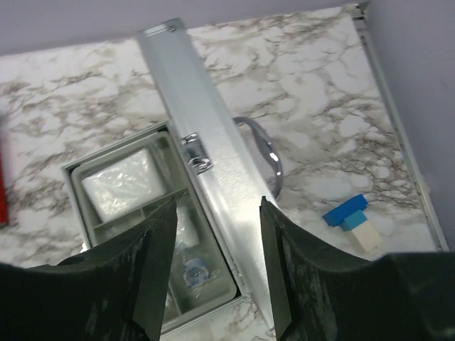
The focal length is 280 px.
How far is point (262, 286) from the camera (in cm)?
17.7
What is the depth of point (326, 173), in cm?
48.3
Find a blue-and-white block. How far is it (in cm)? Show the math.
Pixel: (350, 221)
Edge pixels: (341, 204), (370, 250)
Apparent size = √((370 − 341)² + (250 − 204)²) = 54 px
Actual size ≈ 7.9 cm
Distance = focal length × actual size / apparent size = 280 × 7.9 / 54 = 41.0 cm
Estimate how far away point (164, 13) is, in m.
0.542
